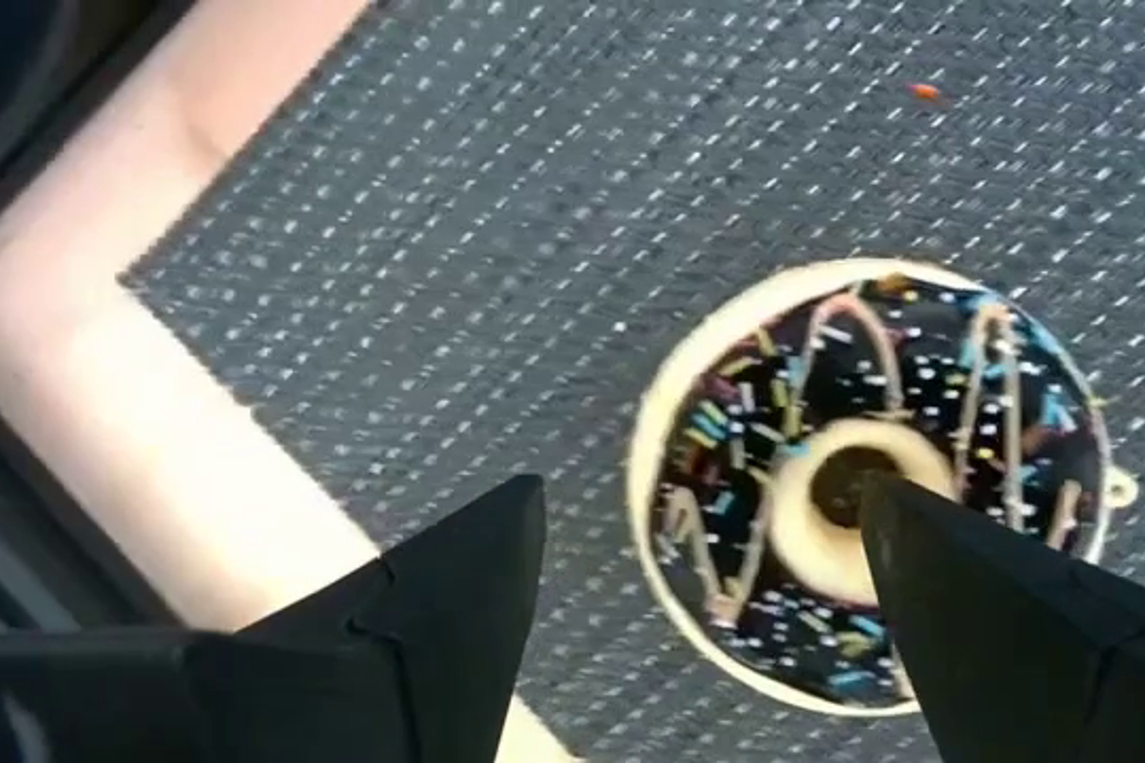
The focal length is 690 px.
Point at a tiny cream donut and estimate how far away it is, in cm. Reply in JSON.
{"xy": [868, 367], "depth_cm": 11.0}
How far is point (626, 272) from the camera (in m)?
0.143
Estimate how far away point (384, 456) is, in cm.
15.2
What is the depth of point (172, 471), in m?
0.156
